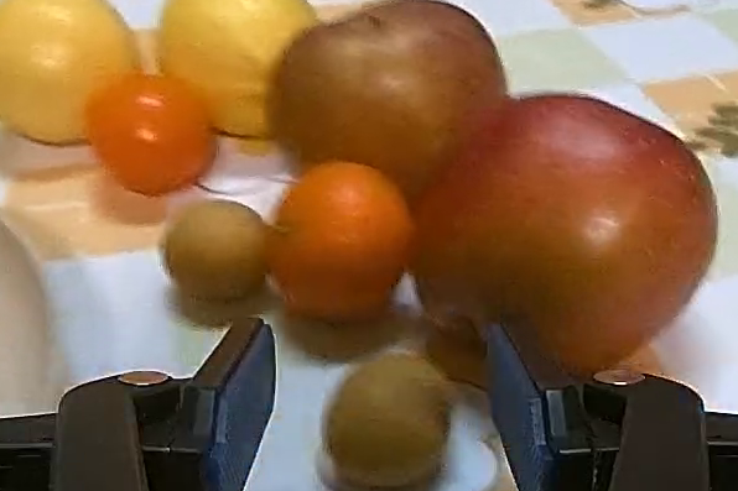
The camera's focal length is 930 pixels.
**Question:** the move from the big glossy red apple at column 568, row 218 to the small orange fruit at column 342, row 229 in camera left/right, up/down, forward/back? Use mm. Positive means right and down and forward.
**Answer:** (-45, +6, +34)

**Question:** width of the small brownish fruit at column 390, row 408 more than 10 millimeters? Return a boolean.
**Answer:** true

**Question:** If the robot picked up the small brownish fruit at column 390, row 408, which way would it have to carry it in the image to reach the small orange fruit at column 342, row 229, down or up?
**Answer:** up

